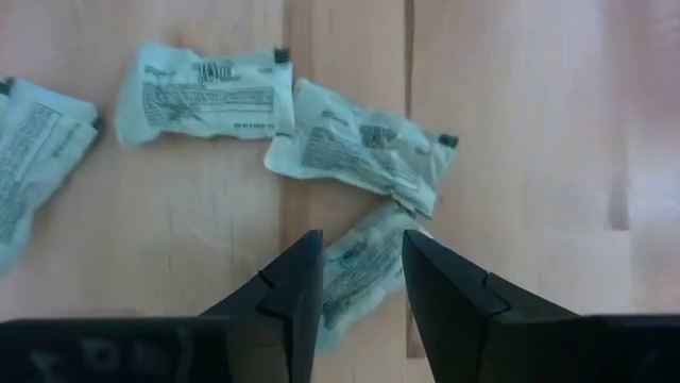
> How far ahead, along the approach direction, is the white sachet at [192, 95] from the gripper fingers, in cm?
1.5
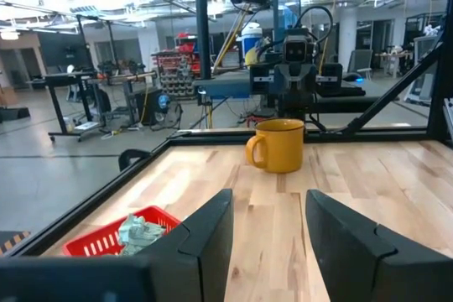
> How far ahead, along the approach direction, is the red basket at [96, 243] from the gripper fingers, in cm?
18.7
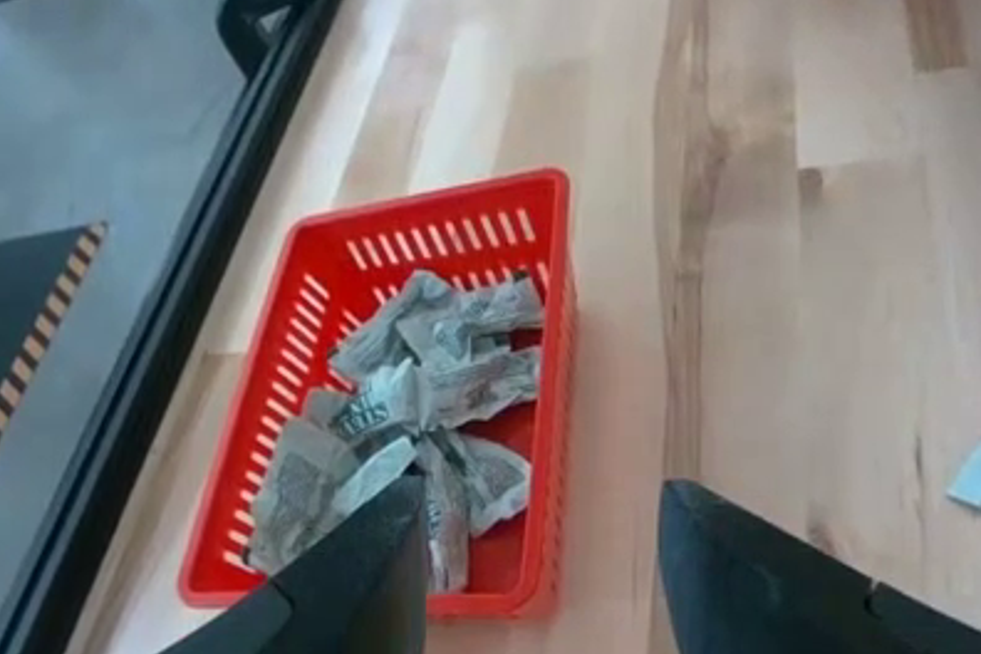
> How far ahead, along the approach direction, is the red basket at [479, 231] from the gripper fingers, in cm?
19.8
